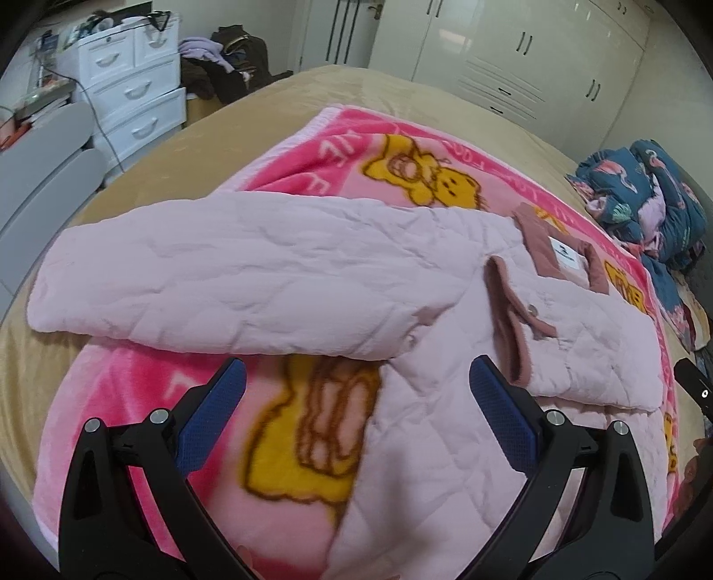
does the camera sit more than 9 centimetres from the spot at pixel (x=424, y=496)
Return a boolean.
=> True
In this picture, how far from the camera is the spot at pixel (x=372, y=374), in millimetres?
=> 216
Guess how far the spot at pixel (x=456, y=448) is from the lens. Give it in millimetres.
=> 164
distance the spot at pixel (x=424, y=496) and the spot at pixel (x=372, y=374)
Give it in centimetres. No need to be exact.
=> 11
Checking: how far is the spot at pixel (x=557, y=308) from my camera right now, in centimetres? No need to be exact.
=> 25
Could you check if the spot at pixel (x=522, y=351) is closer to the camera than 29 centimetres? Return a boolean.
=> True
